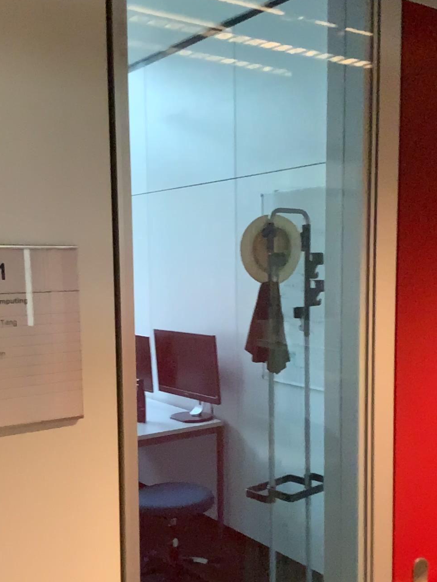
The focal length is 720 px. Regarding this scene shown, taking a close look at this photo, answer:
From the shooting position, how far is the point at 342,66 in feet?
3.93

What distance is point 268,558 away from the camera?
3.92m

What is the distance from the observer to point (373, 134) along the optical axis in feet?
3.86

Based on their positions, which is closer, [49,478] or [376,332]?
[49,478]

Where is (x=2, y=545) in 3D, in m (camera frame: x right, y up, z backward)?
(-0.26, -0.30, -0.84)

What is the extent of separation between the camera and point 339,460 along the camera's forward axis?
1.23 m

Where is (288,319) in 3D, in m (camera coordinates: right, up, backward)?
(0.31, -0.12, -3.10)

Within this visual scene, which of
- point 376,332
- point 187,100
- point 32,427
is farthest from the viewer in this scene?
point 187,100

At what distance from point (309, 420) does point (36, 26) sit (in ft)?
10.1

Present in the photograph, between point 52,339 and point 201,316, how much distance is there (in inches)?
144

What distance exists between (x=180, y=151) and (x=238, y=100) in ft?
2.12

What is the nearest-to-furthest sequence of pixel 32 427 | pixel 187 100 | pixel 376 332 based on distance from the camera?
1. pixel 32 427
2. pixel 376 332
3. pixel 187 100

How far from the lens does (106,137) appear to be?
0.90 metres

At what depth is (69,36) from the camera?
0.87m

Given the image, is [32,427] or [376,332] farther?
[376,332]

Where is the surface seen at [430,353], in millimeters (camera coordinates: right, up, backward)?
(378, -111, -1271)

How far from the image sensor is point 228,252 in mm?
4269

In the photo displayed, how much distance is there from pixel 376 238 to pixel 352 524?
0.50 meters

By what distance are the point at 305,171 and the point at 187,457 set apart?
1.87 metres

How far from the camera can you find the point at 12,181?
835 millimetres

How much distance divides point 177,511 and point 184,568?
0.53 m

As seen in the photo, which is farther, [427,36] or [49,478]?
[427,36]

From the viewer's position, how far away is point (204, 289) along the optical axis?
4477 mm
